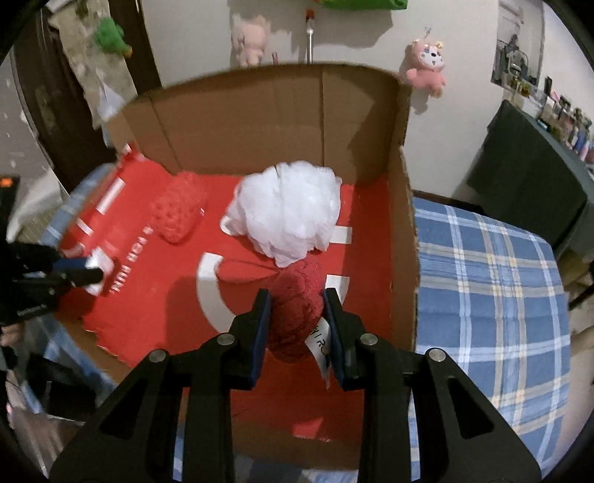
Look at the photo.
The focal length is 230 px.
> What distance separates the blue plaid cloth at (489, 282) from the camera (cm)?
16.7
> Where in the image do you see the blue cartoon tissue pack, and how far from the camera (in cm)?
not in the image
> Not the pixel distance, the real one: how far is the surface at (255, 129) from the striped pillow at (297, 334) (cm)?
not visible
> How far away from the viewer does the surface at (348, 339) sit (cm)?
7.5
